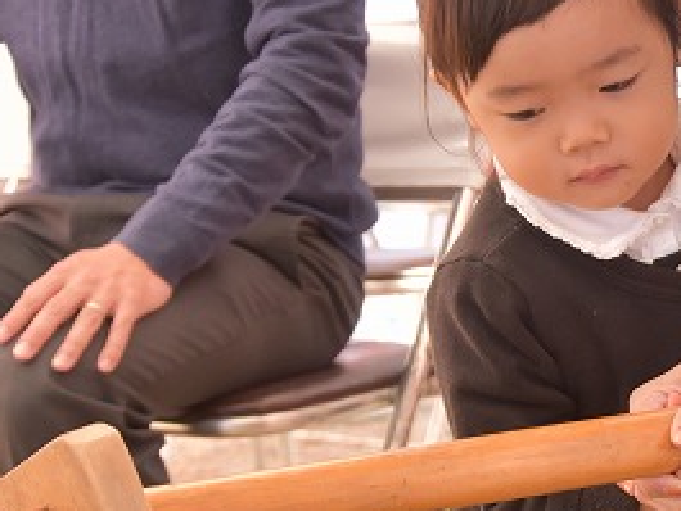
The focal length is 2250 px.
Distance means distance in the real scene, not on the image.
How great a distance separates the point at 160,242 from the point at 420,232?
87.6 inches

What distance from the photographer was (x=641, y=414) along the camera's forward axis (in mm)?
1200

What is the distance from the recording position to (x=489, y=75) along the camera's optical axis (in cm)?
133

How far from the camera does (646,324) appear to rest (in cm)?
139

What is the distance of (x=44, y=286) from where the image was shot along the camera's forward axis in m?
2.10

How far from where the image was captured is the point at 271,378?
2168 millimetres

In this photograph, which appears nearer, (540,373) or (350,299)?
(540,373)

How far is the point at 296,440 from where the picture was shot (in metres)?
3.80

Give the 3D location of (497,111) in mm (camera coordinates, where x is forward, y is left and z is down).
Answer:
(1338, -93, -86)

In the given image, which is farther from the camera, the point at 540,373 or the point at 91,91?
the point at 91,91

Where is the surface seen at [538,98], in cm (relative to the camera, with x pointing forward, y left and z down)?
(132, -12, -9)

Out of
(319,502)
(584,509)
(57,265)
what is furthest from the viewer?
(57,265)

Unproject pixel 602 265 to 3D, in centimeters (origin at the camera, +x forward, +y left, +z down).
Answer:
(139, -16, 1)

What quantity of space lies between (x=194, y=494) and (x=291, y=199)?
1227mm

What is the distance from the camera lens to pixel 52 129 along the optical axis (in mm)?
2349

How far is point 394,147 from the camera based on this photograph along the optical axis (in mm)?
2592

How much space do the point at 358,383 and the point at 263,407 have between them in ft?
0.40

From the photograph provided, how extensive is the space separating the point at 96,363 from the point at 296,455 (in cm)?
172

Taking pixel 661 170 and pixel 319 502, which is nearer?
pixel 319 502

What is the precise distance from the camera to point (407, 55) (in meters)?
2.60

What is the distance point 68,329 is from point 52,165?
334mm

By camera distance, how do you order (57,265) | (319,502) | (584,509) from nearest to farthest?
(319,502)
(584,509)
(57,265)

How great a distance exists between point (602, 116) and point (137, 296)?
840 millimetres
